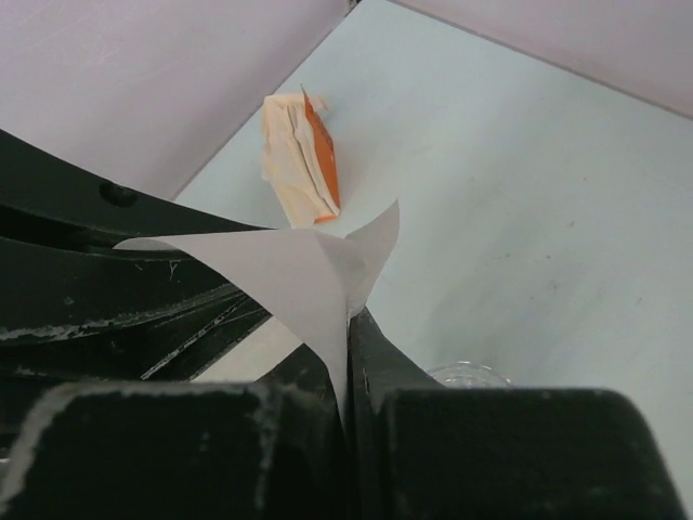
In the depth comparison of the filter at (x=283, y=271) and pixel (x=435, y=316), the closer one is the filter at (x=283, y=271).
The camera sees pixel (x=113, y=179) at a depth of 0.688m.
Ranking pixel (x=256, y=104) and pixel (x=413, y=193) by depth, the farther comes out as pixel (x=256, y=104).
The distance of pixel (x=119, y=277) from the filter at (x=283, y=271) is about 0.040m.
The z-distance from the camera to pixel (x=103, y=24) is 0.556m.
The camera sees pixel (x=119, y=277) at a depth of 0.101m.
